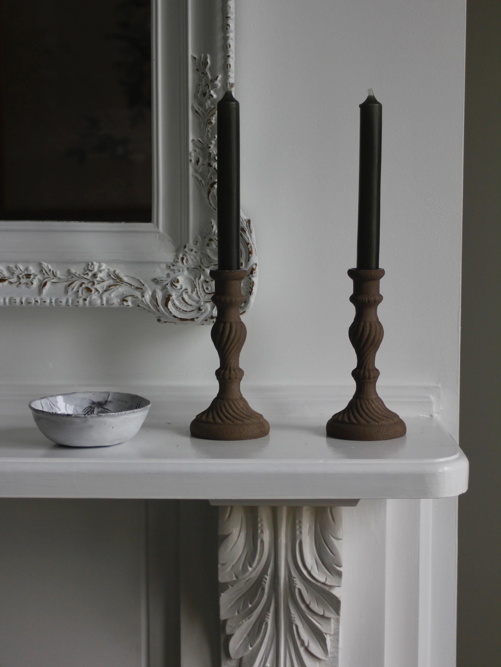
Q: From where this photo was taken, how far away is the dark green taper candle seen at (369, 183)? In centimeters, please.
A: 92.4 centimeters
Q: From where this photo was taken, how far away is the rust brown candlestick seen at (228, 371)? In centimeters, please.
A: 95.0 centimeters
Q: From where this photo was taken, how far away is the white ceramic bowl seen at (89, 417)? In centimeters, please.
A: 88.6 centimeters
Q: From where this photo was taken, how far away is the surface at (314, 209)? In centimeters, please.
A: 107.1 centimeters
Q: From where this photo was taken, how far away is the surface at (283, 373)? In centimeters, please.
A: 108.4 centimeters
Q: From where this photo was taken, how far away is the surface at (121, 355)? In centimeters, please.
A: 108.9 centimeters
